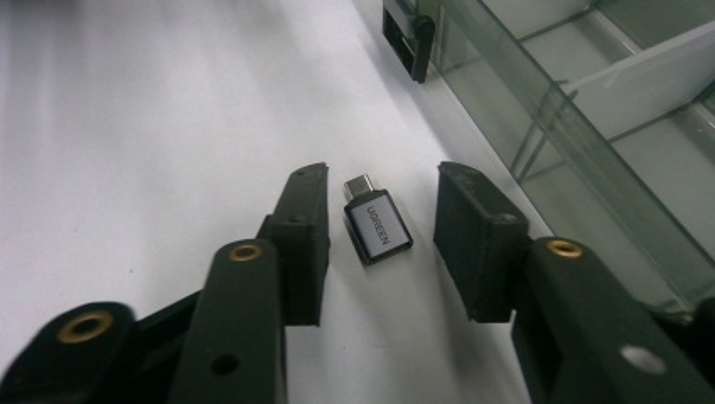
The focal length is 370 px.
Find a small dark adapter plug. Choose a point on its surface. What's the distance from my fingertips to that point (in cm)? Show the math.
Where the fingertips would meet: at (386, 223), depth ≈ 11.2 cm
Small dark adapter plug: at (378, 229), depth ≈ 10.3 cm
Ahead = object depth - fingertip depth = 10.3 - 11.2 = -0.9 cm
Right of the fingertips ≈ -0.3 cm
Down from the fingertips ≈ 0.1 cm
Straight-line distance = √(ahead² + right² + down²) = √((-0.9)² + (-0.3)² + 0.1²) = 1.0 cm
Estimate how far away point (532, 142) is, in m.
0.090
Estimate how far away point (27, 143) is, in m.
0.145
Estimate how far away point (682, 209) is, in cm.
10.3
